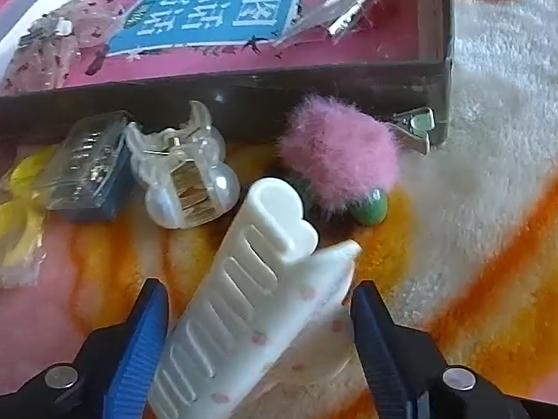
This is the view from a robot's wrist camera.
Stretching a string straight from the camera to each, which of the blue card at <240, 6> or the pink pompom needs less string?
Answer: the pink pompom
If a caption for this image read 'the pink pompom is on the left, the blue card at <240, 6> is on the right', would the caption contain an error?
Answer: yes
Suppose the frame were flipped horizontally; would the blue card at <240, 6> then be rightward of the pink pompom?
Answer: yes
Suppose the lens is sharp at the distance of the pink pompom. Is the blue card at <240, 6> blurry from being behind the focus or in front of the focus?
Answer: behind the focus
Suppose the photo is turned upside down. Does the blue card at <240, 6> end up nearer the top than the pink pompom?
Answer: no
